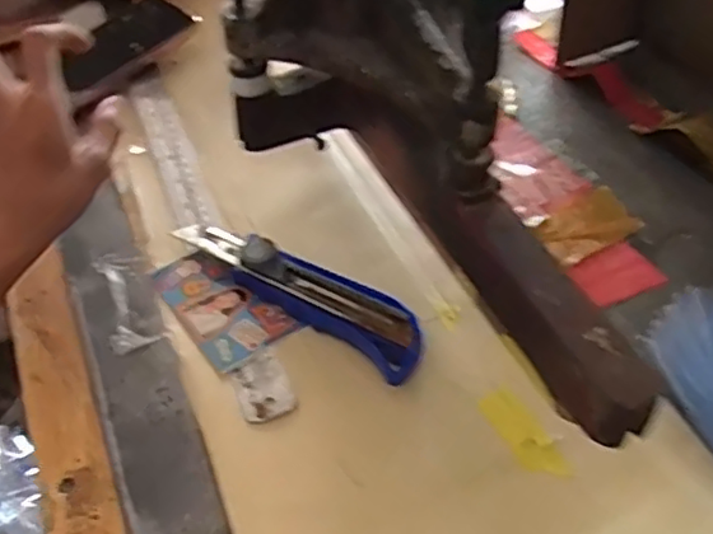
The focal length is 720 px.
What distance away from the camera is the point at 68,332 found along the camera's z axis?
40.7cm

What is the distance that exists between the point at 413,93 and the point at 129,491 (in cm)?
22.8

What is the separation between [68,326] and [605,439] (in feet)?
0.97

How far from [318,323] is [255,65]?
0.14 m

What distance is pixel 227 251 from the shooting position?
0.42 m

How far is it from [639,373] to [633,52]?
1.272 ft

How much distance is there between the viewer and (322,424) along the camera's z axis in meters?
0.35

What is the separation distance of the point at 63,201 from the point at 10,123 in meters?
0.05

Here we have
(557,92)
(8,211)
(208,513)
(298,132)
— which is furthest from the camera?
(557,92)

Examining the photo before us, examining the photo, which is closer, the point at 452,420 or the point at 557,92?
the point at 452,420

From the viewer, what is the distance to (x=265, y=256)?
40.7 cm

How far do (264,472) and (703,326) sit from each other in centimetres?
21.9

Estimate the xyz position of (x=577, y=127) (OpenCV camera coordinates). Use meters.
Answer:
(0.158, -0.100, 0.520)

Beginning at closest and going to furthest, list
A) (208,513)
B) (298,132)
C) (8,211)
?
(208,513) < (8,211) < (298,132)

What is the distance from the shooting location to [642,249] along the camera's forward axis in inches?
17.19

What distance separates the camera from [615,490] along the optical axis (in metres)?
0.33

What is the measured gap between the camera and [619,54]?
0.57 meters

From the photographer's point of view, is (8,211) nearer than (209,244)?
Yes

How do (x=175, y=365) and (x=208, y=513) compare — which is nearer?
(x=208, y=513)

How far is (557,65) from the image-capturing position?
56.9 centimetres

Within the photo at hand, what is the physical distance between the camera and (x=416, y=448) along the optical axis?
1.125ft

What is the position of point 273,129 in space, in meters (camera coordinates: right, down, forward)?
(-0.048, -0.079, 0.410)

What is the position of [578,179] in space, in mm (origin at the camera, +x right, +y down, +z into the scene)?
(146, -58, 478)
